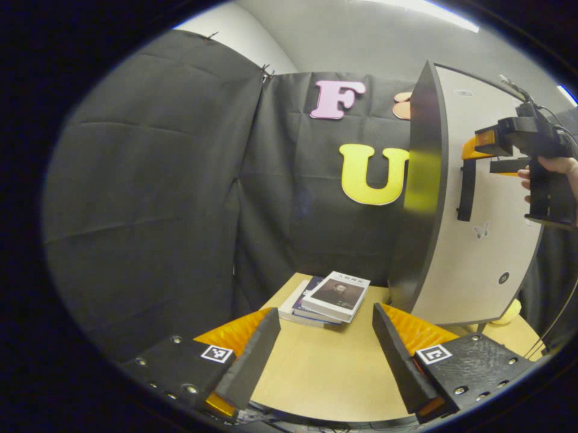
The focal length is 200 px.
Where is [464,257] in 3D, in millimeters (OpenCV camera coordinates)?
(391, 108, 290)

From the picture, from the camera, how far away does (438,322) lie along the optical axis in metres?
0.33

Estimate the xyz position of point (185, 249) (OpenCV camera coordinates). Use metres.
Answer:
(-0.477, 0.160, 0.768)

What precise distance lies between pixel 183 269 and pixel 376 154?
1088mm

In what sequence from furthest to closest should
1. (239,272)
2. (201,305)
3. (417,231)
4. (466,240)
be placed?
(239,272) → (201,305) → (417,231) → (466,240)

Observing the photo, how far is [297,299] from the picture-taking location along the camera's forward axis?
0.64 metres

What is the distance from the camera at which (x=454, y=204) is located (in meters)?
0.29

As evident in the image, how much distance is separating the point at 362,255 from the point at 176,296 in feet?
3.08

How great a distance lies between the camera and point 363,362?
0.38m

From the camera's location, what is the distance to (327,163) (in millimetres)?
881

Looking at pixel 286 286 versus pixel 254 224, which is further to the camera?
pixel 254 224

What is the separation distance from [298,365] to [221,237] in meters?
0.74

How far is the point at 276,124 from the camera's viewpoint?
3.080 feet

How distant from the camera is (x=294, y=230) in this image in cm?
95.3

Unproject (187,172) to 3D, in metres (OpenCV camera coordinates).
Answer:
(-0.451, -0.212, 0.738)

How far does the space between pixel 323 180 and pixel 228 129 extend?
57.2 cm

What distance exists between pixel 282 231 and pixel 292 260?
0.19 m

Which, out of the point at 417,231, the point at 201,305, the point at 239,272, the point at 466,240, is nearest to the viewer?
the point at 466,240

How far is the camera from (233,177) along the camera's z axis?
0.97 m

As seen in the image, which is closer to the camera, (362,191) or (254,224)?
(362,191)

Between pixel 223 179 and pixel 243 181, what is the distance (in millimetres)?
130

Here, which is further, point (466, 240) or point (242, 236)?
point (242, 236)

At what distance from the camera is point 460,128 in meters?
0.25
